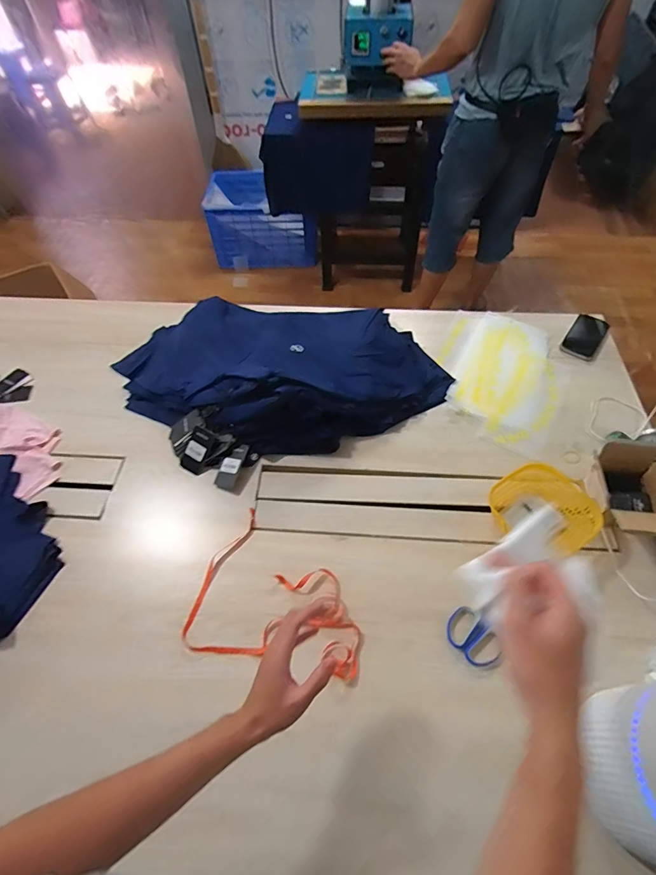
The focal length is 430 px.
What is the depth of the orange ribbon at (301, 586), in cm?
76.1
